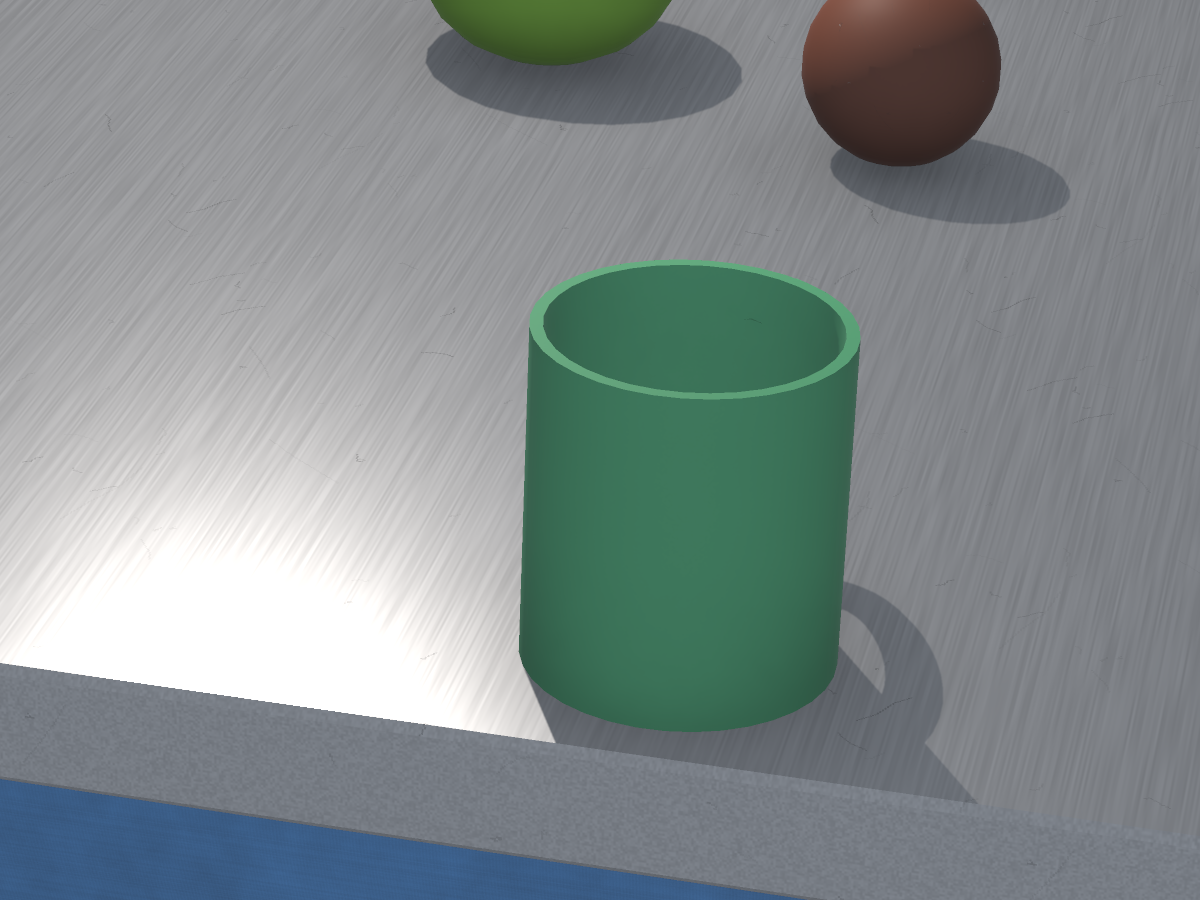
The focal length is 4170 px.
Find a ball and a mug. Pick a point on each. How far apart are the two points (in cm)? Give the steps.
Ball: pixel (901, 76), depth ≈ 116.0 cm
Mug: pixel (686, 493), depth ≈ 87.9 cm
Gap in the image plane ≈ 13.1 cm
Depth gap = 116.0 − 87.9 = 28.1 cm
Total distance = √(gap in the image plane² + depth gap²) = √(13.1² + 28.1²) = 31.0 cm
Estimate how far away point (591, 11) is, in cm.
122.0
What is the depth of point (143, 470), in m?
1.007
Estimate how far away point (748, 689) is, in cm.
90.3
